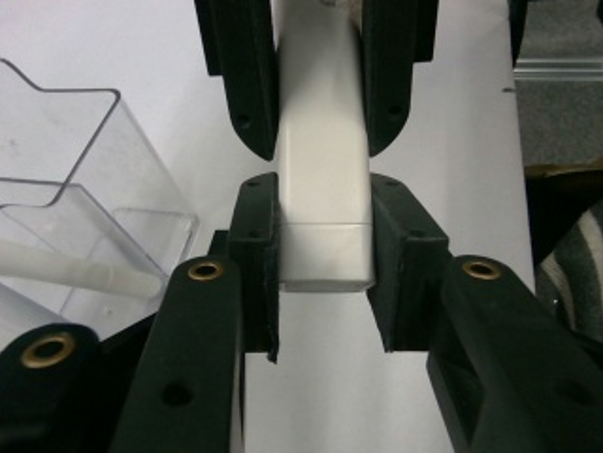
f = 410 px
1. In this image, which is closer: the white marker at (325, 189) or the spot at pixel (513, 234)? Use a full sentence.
For the white marker at (325, 189) versus the spot at pixel (513, 234), closer to the camera is the white marker at (325, 189).
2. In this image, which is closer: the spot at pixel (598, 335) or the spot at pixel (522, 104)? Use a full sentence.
For the spot at pixel (598, 335) versus the spot at pixel (522, 104), closer to the camera is the spot at pixel (598, 335).
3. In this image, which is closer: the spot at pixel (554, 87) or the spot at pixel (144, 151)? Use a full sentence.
For the spot at pixel (554, 87) versus the spot at pixel (144, 151), closer to the camera is the spot at pixel (144, 151).
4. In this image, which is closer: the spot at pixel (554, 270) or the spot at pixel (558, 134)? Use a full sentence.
For the spot at pixel (554, 270) versus the spot at pixel (558, 134), closer to the camera is the spot at pixel (554, 270).
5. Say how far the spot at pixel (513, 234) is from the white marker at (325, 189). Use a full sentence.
The spot at pixel (513, 234) and the white marker at (325, 189) sit about 147 millimetres from each other.
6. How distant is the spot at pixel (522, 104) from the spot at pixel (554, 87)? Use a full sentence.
The segment joining the spot at pixel (554, 87) and the spot at pixel (522, 104) has a length of 97 millimetres.
